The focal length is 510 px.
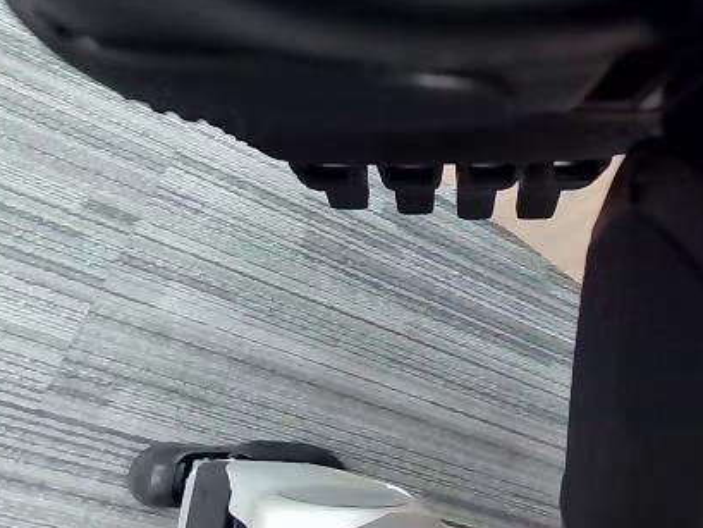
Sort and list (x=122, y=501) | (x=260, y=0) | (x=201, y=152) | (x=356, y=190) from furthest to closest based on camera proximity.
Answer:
(x=201, y=152) → (x=122, y=501) → (x=356, y=190) → (x=260, y=0)

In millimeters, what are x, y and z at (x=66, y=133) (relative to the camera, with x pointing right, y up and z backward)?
(-281, 131, -573)

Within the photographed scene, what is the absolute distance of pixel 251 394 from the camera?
0.55m

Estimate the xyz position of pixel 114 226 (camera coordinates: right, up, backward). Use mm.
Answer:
(-234, 38, -565)

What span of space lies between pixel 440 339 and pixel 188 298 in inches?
11.25

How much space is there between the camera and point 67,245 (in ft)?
1.80

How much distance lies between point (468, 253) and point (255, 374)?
300mm

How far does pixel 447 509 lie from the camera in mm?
568

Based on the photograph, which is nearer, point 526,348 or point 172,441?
point 172,441

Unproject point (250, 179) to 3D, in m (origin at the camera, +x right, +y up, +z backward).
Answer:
(-0.112, 0.095, -0.608)

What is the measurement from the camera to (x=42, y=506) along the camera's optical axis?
49.3cm

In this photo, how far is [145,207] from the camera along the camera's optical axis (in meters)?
0.58

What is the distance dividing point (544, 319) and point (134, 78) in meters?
0.68

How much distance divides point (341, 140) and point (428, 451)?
56.5 centimetres

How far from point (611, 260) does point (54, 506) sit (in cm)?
56.4

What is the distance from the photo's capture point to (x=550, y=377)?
2.121ft

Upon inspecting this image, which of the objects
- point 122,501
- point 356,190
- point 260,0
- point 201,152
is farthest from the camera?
point 201,152

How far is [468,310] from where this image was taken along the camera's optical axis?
63.9 cm

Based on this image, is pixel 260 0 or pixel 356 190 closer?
pixel 260 0

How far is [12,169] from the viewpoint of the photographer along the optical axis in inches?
21.81

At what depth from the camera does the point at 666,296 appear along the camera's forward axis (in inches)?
1.96

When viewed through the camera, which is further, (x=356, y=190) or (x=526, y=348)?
(x=526, y=348)

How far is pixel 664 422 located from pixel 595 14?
41 millimetres
